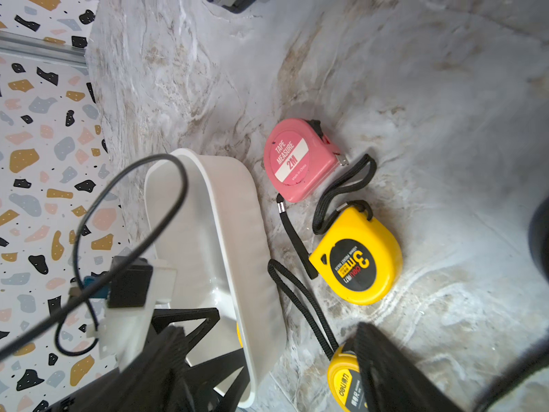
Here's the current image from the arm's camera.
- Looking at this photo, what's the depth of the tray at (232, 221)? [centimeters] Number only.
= 20.5
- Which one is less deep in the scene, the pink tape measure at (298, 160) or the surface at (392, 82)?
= surface at (392, 82)
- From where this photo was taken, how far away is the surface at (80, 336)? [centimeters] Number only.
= 58.4
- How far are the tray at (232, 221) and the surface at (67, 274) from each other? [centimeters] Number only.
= 63.1
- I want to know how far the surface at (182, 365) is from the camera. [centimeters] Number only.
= 9.2
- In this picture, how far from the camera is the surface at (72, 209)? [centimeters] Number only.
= 59.3
